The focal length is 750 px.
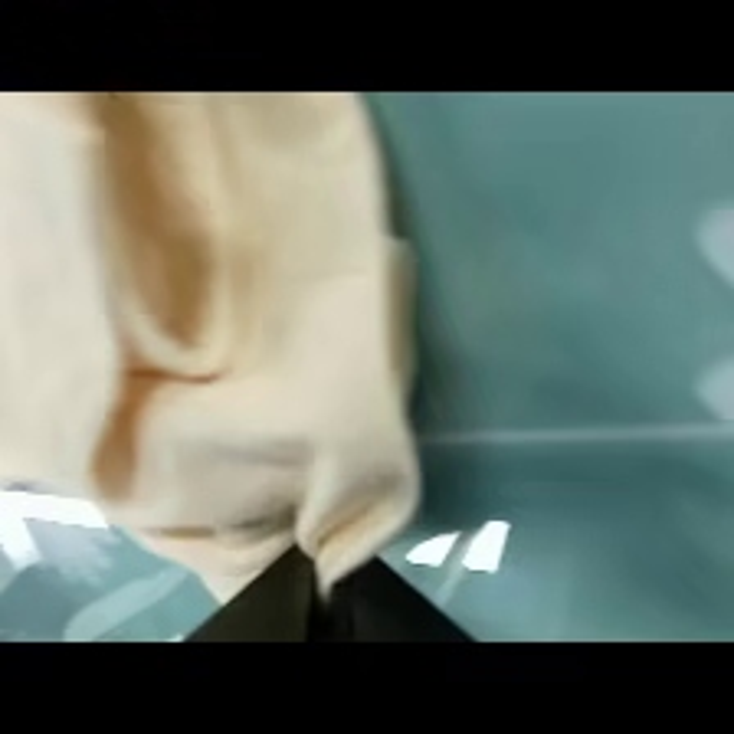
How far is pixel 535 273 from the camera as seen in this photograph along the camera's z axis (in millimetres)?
134
